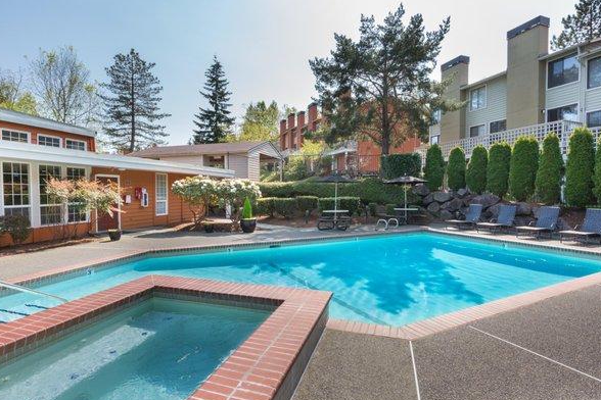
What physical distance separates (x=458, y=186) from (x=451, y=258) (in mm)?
9280

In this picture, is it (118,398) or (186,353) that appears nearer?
(118,398)

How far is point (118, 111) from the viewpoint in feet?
123

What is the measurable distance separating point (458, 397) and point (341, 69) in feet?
60.7

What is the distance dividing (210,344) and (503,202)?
51.4ft

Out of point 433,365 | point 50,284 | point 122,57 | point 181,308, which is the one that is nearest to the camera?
point 433,365

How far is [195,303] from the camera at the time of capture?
4948mm

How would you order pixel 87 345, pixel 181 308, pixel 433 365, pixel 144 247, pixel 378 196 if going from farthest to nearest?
pixel 378 196 > pixel 144 247 > pixel 181 308 > pixel 87 345 > pixel 433 365

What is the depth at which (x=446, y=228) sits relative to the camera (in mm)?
14359

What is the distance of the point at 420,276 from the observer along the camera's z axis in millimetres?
8151

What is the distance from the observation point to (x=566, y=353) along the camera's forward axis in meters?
3.29

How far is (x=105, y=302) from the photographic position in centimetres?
430

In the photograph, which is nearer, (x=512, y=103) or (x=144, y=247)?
(x=144, y=247)

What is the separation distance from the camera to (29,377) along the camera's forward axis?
11.0 ft

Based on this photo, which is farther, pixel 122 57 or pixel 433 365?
pixel 122 57

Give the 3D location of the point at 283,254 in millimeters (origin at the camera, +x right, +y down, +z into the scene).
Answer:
(-506, 1647, 10547)

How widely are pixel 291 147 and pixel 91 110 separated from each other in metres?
21.1

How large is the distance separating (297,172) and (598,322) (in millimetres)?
21927

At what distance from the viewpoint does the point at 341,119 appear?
1954cm

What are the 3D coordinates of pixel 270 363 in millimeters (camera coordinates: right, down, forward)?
(-230, 1256, 2679)

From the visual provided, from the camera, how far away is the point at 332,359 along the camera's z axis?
319cm

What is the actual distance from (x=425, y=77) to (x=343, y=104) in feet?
15.1

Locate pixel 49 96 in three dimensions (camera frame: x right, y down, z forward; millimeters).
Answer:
(-20126, -8324, 28020)
